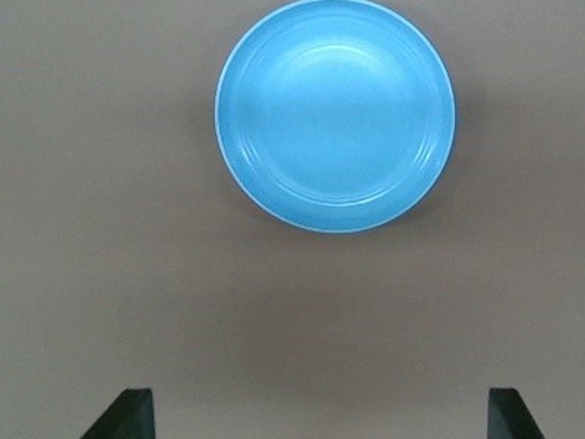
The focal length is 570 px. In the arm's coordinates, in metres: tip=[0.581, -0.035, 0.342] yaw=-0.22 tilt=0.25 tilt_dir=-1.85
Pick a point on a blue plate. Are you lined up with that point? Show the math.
Blue plate: pixel (335, 103)
Going straight down, the gripper lands at: (351, 126)
Offset right in the image ~ -0.013 m
Offset up in the image ~ 0.020 m
Image right, in the arm's axes = (cos(yaw), sin(yaw)) = (cos(-0.22), sin(-0.22)) = (0.976, -0.218)
Image up, in the arm's axes = (-sin(yaw), cos(yaw)) = (0.218, 0.976)
Move = offset right * image right + offset up * image up = -0.013 * (0.976, -0.218) + 0.020 * (0.218, 0.976) = (-0.008, 0.022) m
Target = tip + move = (0.581, -0.035) + (-0.008, 0.022) = (0.573, -0.013) m
Distance to move = sqrt((-0.008)**2 + 0.022**2) = 0.023 m
Lined up (within 0.02 m)? 0.023 >= 0.02, so no
